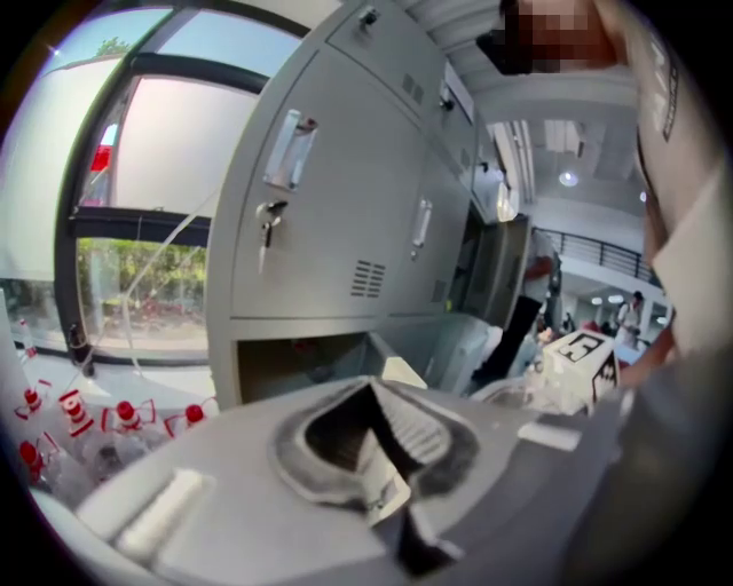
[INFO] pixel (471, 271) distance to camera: 29 inches.
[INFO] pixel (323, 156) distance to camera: 7 inches.
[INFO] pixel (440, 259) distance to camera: 18 inches.
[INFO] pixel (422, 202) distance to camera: 13 inches.
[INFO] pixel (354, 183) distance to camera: 9 inches.
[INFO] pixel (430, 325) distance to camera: 20 inches.
